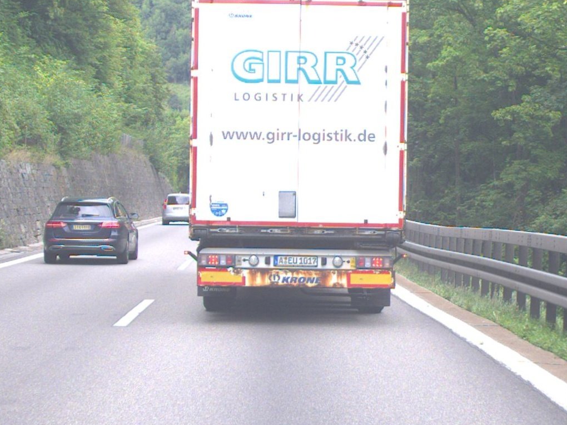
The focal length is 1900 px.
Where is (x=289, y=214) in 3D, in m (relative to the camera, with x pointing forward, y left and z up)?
(21.73, -0.07, -0.03)

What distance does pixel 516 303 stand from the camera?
27969 mm

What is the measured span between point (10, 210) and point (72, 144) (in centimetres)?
2074

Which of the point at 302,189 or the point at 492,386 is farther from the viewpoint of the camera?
the point at 302,189

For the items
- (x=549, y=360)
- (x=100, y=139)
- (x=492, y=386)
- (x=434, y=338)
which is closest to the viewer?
(x=492, y=386)

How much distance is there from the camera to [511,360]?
18190 millimetres

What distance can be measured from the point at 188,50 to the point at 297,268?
111 inches

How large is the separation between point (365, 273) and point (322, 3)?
3118mm

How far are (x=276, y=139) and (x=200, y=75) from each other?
1.12 metres

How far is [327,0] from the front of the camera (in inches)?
853

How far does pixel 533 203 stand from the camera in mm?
65308

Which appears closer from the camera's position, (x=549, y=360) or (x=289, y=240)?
(x=549, y=360)

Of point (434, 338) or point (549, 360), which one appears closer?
point (549, 360)

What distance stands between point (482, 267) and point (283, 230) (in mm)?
8568

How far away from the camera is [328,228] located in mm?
21684

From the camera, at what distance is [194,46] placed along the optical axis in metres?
21.7

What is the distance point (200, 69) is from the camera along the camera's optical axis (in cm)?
2175

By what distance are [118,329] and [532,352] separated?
508 centimetres

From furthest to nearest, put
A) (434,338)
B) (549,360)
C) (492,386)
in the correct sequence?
(434,338) → (549,360) → (492,386)

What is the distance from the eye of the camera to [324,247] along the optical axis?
25.5 meters

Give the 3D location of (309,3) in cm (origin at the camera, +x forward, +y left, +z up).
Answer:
(2175, -30, 237)

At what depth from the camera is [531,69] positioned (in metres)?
59.0

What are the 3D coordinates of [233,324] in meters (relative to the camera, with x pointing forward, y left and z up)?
(22.50, 0.59, -1.31)
